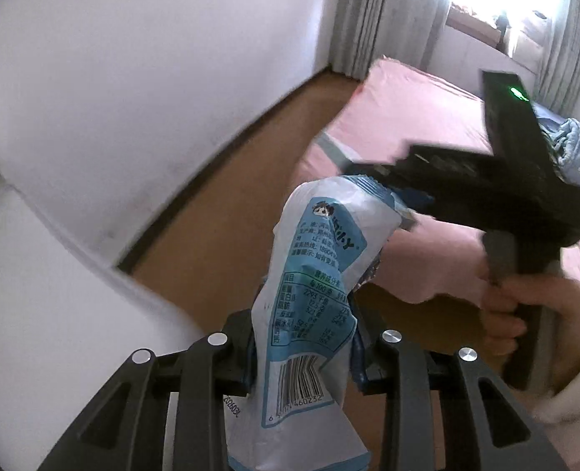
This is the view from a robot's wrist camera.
1. Give the depth of the crumpled blue-and-white snack wrapper @ column 313, row 290 relative to the camera. Use a full sentence.
Along the camera's viewing axis, the crumpled blue-and-white snack wrapper @ column 313, row 290 is 82 mm out.
2. ok so the brown floor @ column 217, row 223 and the spot at pixel column 190, row 38, which one is further away from the camera in this shot
Use a full sentence.
In terms of distance to the camera, between the brown floor @ column 217, row 223 and the spot at pixel column 190, row 38 the larger belongs to the brown floor @ column 217, row 223.
3. In terms of distance to the camera, which is greater: the spot at pixel column 133, row 224 or the spot at pixel column 82, row 172? Use a full sentence.
From the camera's viewpoint, the farther of the spot at pixel column 133, row 224 and the spot at pixel column 82, row 172 is the spot at pixel column 133, row 224.
